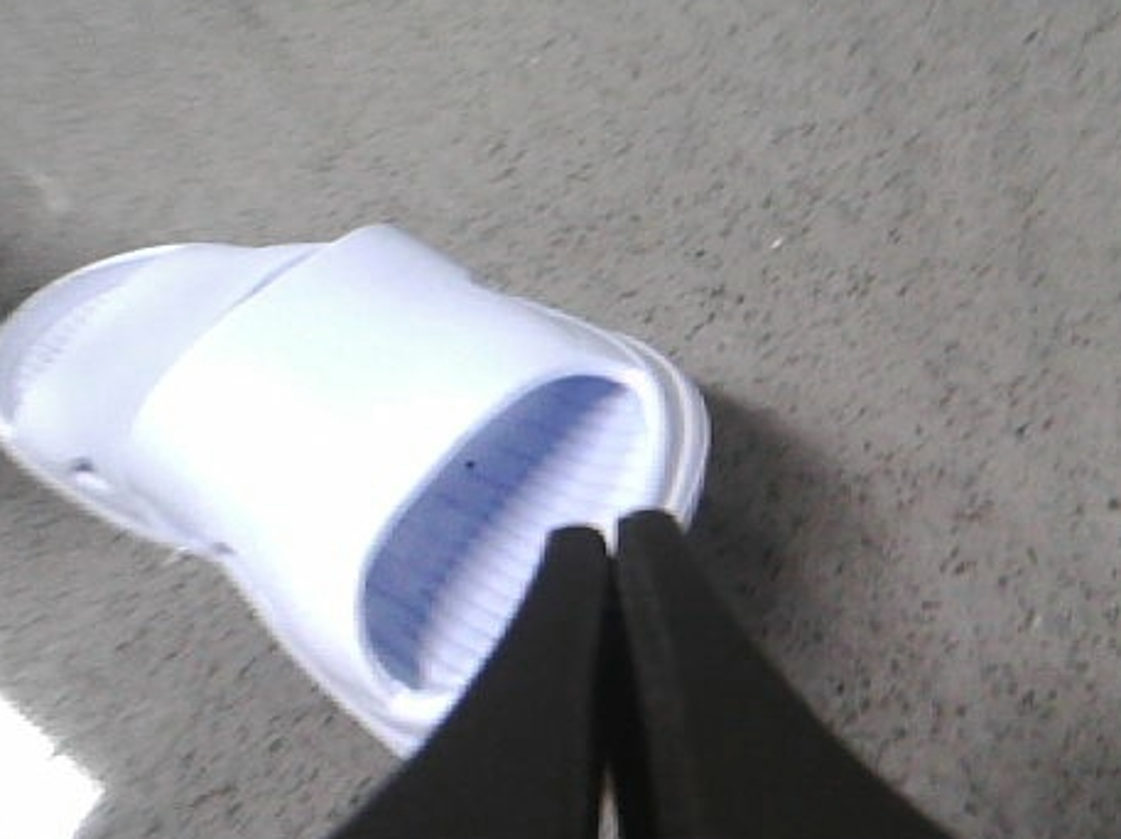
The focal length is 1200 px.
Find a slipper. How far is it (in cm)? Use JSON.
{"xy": [347, 423], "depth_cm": 25.6}
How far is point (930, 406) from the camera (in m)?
0.306
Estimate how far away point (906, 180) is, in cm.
35.6
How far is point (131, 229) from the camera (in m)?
0.508
